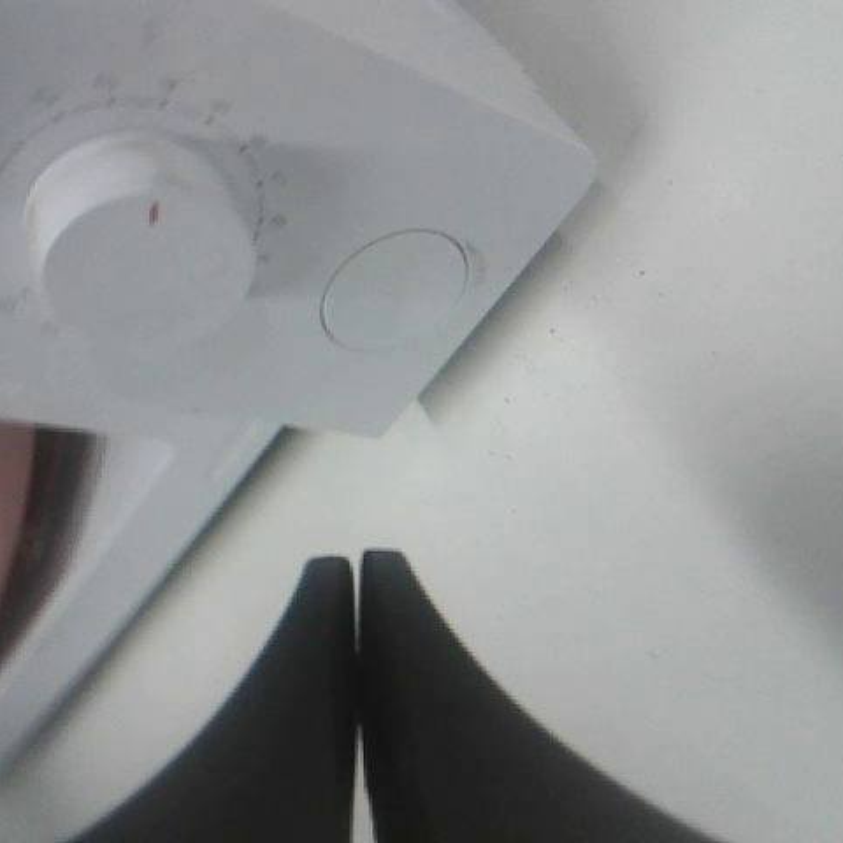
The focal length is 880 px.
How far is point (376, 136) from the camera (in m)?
0.162
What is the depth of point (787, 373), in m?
0.162
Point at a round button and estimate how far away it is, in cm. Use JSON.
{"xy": [403, 281], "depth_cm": 18.9}
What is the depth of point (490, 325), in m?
0.228
